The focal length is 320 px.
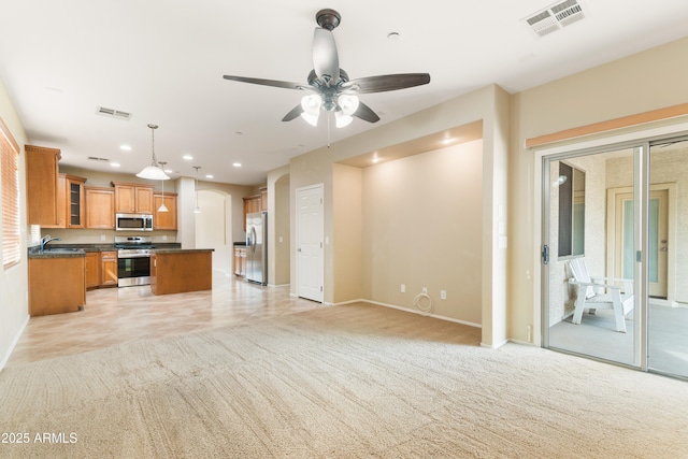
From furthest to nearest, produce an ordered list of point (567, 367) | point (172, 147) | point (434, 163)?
point (172, 147)
point (434, 163)
point (567, 367)

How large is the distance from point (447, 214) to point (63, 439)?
4.37 metres

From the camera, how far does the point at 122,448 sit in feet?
6.00

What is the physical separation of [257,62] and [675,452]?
3971 mm

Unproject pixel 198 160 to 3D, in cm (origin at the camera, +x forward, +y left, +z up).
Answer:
(656, 296, 140)

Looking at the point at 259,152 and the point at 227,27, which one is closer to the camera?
the point at 227,27

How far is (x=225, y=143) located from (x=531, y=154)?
449 cm

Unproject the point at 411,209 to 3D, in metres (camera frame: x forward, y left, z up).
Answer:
(5.07, -1.06, 0.32)

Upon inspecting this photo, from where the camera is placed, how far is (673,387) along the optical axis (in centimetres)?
253

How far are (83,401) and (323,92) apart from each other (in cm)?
282

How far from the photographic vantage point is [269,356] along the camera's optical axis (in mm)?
3209

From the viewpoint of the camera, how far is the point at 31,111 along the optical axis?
3.98 meters

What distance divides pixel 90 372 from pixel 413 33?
12.9 feet

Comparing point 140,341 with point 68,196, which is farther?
point 68,196

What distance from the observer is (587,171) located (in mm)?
3326

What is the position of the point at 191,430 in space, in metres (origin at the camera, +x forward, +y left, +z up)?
(2.00, 0.94, -1.24)

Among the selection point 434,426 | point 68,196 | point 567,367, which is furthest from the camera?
point 68,196

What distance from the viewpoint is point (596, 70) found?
303 centimetres

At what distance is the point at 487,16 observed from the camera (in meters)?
2.34

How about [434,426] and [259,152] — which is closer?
[434,426]

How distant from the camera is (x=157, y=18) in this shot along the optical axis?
2.31m

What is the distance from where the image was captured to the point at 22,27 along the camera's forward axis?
2.40 m

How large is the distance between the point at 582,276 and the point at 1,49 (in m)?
5.74
